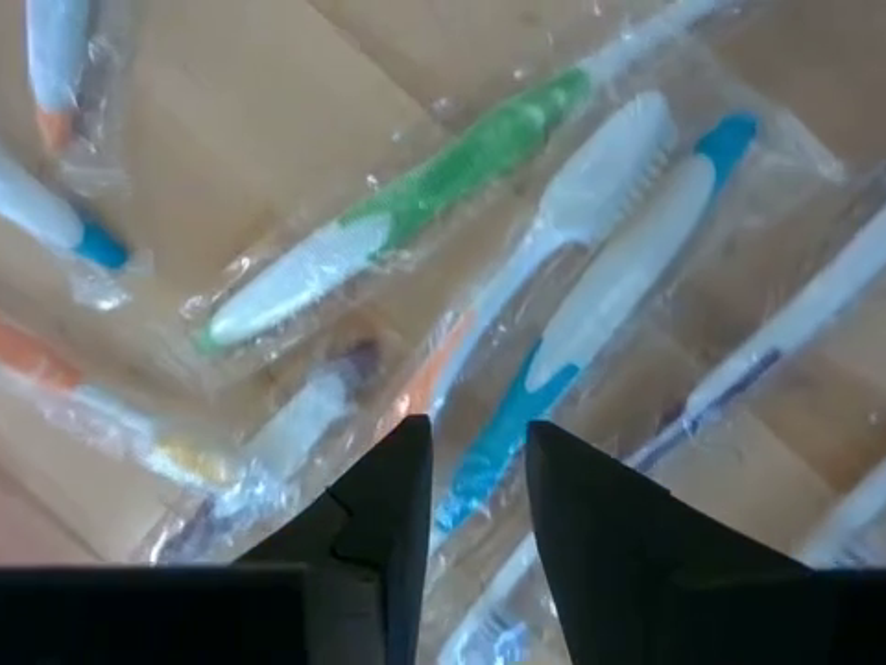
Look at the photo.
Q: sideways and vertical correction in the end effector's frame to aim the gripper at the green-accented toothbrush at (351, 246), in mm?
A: 27 mm left; 27 mm up.
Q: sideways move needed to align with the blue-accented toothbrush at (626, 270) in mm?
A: 34 mm right.
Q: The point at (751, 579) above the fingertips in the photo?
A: No.
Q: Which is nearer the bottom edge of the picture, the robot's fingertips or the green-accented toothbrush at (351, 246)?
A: The robot's fingertips.
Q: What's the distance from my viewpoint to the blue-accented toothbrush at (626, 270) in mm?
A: 129 mm.
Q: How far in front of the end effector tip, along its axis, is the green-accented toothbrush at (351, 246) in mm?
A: 44 mm.
